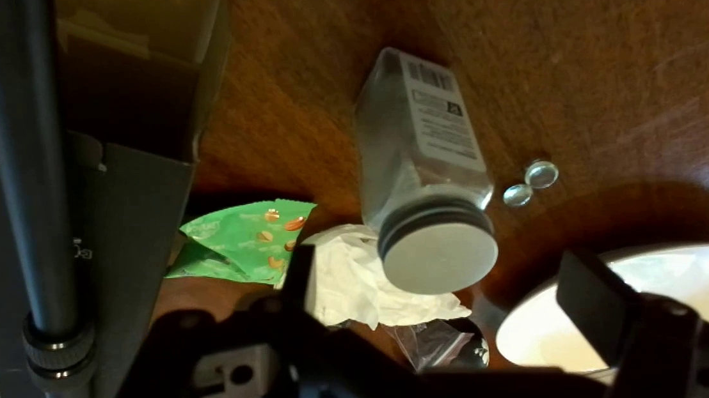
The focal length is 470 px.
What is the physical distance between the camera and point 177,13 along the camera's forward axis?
20.4 centimetres

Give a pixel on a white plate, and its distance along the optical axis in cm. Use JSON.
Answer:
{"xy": [543, 332], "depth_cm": 43.1}

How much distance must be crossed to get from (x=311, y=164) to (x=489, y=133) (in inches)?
4.10

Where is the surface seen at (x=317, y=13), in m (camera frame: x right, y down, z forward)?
(-0.016, -0.083, 0.212)

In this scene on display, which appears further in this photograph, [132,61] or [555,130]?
[555,130]

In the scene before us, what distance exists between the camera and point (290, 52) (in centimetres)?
22.4

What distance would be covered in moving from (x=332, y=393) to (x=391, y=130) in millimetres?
126

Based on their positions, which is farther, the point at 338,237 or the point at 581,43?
the point at 338,237

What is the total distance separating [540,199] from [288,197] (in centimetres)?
16.8

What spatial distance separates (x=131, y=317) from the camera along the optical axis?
0.269 meters

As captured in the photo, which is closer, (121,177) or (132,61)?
(121,177)

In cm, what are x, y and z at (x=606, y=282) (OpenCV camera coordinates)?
(7.1, 2.3, 13.2)

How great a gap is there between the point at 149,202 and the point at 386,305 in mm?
199

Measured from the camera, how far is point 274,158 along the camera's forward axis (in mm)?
275

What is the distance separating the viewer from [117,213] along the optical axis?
20.1 centimetres

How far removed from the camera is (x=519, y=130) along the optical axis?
10.66 inches

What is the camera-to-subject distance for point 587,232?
351mm

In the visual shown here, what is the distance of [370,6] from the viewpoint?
210 millimetres

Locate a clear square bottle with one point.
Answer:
(412, 133)
